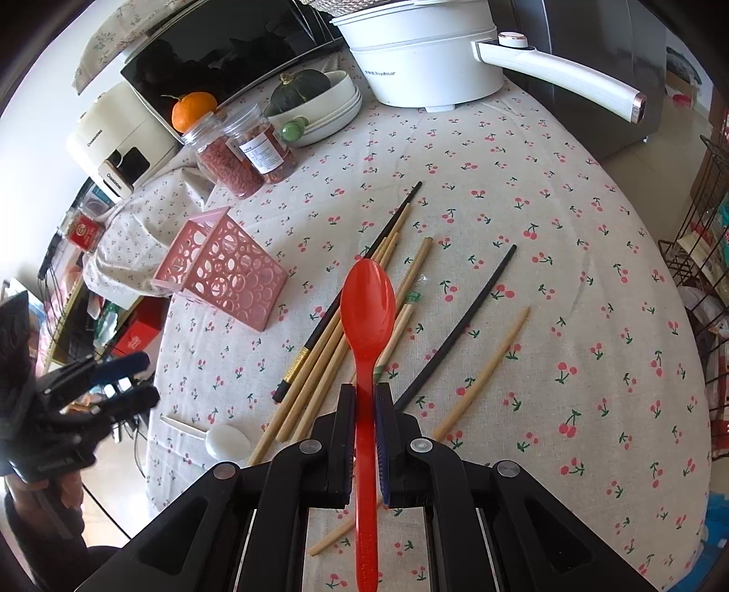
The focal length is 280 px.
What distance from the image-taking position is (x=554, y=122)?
9.09 inches

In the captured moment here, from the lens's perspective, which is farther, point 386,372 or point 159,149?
point 159,149

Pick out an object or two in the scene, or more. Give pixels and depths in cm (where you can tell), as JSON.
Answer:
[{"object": "red spoon", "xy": [368, 310], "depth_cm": 13.0}, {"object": "air fryer", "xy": [114, 132]}, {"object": "chopsticks", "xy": [328, 345], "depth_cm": 21.6}, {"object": "white pot", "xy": [423, 54]}, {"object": "pink holder", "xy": [223, 269], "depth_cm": 20.3}]

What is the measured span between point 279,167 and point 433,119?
22.2cm

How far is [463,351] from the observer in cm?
18.3

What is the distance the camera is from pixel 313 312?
9.53 inches

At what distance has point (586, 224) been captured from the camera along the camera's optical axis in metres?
0.178

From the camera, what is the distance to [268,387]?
0.748 ft

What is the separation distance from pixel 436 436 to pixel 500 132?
13.16 inches

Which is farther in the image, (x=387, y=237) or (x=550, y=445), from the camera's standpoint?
(x=387, y=237)

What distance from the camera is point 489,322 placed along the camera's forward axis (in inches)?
7.23

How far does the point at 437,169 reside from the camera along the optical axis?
0.262m

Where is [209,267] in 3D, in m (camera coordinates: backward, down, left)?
(-0.190, -0.041, 0.121)

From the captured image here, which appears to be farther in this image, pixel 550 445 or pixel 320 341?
pixel 320 341

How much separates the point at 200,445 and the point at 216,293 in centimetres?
16.1

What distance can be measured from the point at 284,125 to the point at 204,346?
0.296m

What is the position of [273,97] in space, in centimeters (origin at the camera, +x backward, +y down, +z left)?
(-31.8, -34.9, 14.6)

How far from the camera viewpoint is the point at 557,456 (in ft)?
0.421
